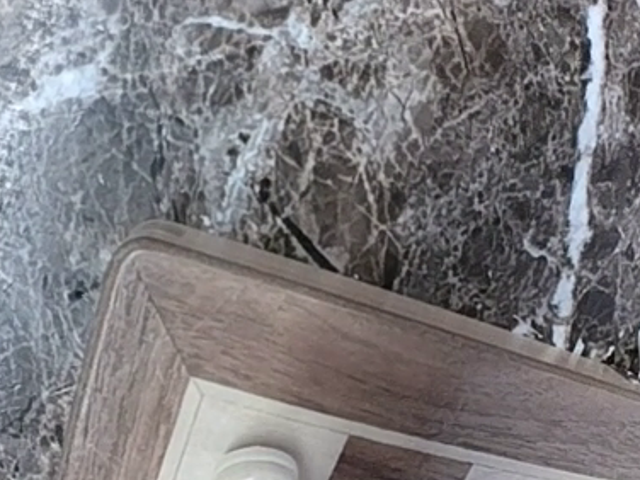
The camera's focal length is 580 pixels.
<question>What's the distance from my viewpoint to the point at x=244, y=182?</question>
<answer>That's 12.4 cm.</answer>
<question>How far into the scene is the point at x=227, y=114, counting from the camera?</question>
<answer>Close to 12.0 cm.</answer>
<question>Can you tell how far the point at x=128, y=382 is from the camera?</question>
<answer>Estimated at 10.3 cm.</answer>
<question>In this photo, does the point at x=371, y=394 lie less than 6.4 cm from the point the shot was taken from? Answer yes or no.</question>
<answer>no</answer>
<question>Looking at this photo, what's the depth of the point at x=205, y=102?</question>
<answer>It's about 11.9 cm away.</answer>
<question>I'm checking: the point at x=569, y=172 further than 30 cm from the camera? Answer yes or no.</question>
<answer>no</answer>
